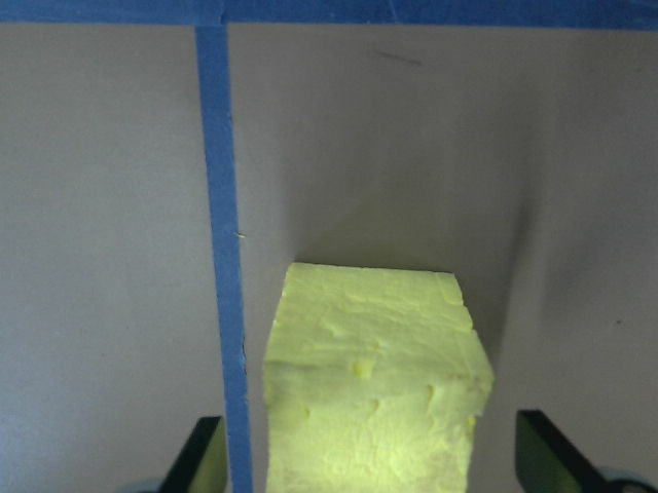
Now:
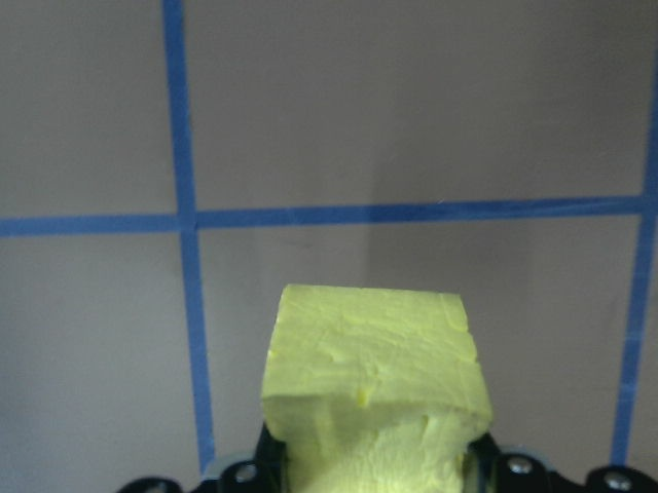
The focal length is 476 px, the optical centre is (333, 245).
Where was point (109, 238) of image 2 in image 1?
[75, 34]
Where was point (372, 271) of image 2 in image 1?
[516, 112]
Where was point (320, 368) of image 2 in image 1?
moved
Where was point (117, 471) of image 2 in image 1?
[110, 395]
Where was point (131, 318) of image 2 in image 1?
[118, 176]
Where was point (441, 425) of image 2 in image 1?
moved
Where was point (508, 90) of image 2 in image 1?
out of view
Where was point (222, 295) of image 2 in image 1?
[265, 143]
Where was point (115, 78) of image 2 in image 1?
out of view
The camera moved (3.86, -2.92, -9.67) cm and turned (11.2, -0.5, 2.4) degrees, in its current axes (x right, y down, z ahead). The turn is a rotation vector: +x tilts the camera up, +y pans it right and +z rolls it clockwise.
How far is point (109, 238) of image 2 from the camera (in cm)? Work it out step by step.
Match in image 1: (75, 34)
Lens distortion: small
Without the rotation = (75, 34) rotated by (-11.2, 0.5, -2.4) degrees = (90, 148)
Disparity in y = 148 - 238 = -90 px
Pixels from centre = 148 - 245 = -97 px
Depth = (focal length · move down - pixels from centre · move ahead) / disparity = (476 · (-2.92) - (-97) · (-9.67)) / (-90) = (-1389.92 - 937.99) / (-90) = -2327.91 / (-90) = 25.9 cm
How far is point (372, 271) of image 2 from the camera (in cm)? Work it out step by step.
Match in image 1: (516, 112)
Lens distortion: small
Without the rotation = (516, 112) rotated by (-11.2, 0.5, -2.4) degrees = (511, 201)
Disparity in x = 511 - 372 = 139 px
Pixels from centre = 511 - 333 = 178 px
Depth = (focal length · move right - pixels from centre · move ahead) / disparity = (476 · 3.86 - 178 · (-9.67)) / 139 = (1837.36 - (-1721.26)) / 139 = 3558.62 / 139 = 25.6 cm
